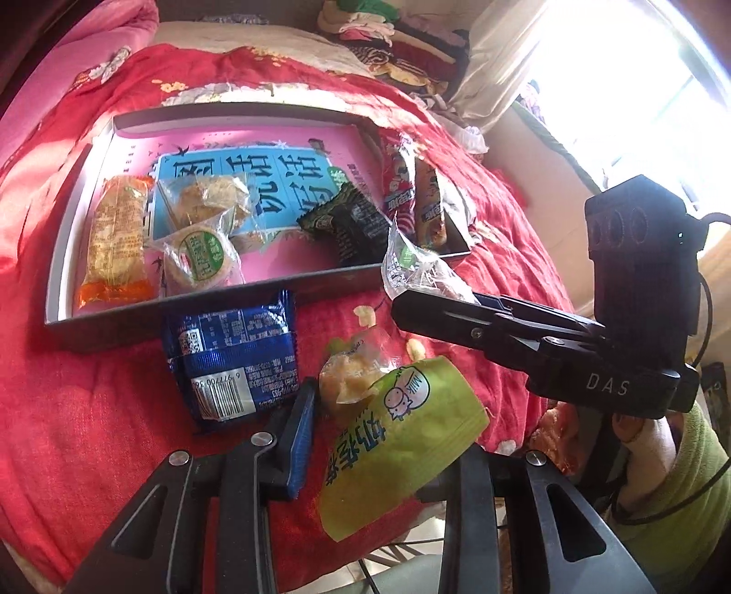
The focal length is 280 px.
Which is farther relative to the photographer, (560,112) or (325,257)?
(560,112)

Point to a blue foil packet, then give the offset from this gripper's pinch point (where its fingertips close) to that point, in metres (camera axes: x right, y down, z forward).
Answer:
(228, 360), offset (-0.060, -0.013, -0.013)

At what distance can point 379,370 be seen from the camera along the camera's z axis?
108 mm

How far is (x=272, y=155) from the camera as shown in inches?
8.92

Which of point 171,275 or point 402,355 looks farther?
point 402,355

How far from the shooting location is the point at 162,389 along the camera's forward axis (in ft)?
0.38

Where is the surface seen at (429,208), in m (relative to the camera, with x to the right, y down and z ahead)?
(0.060, -0.090, 0.226)

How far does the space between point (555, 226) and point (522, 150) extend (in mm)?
509

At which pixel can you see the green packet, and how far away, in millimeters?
(402, 438), 77 millimeters

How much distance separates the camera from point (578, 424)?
11.5 cm

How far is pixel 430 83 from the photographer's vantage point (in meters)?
1.28

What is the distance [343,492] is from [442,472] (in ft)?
0.11

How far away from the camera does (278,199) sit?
203 millimetres

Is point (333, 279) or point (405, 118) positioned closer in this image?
point (333, 279)

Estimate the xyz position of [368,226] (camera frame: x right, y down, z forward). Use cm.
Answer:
(0.6, -5.6, 17.8)

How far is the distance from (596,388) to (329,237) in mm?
187

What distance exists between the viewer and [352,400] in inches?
3.98

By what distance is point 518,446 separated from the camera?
0.21 m

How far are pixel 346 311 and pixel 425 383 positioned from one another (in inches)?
4.41
